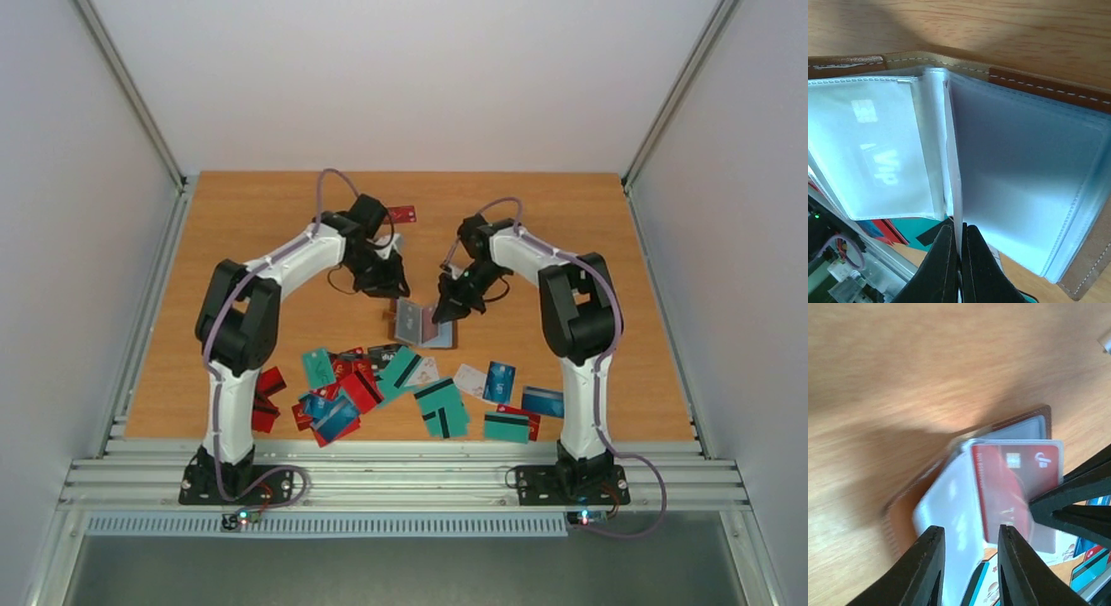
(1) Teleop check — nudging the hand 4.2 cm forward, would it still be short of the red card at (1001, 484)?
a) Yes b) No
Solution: a
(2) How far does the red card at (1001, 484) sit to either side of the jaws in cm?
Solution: 1.9 cm right.
